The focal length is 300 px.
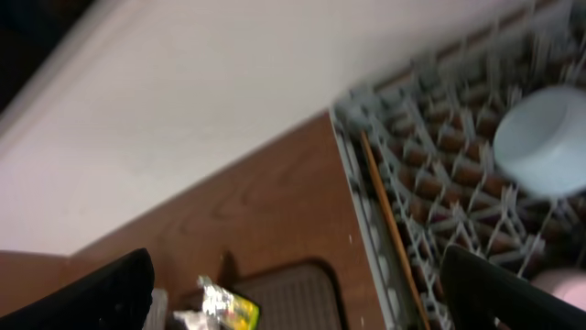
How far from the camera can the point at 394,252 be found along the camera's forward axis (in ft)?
1.349

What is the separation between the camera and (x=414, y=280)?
396 mm

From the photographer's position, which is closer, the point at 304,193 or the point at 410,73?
the point at 410,73

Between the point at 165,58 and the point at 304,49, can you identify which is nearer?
the point at 165,58

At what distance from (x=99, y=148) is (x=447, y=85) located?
644 millimetres

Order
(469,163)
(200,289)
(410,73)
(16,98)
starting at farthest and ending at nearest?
1. (200,289)
2. (16,98)
3. (410,73)
4. (469,163)

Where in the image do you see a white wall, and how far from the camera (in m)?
(229, 82), 0.505 m

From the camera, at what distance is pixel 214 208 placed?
2.275ft

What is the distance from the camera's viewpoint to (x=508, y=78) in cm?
41.4

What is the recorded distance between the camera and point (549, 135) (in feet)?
0.927

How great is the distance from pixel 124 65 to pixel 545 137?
0.536m

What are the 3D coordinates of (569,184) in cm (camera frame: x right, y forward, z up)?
(27.1, 28.6, -2.0)

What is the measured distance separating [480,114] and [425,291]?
25.5cm

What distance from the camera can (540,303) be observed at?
0.196ft

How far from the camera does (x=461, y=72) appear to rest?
43.8cm

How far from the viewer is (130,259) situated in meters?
0.084

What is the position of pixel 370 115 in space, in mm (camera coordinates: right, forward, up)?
(135, 500, 80)

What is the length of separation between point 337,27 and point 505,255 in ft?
1.244
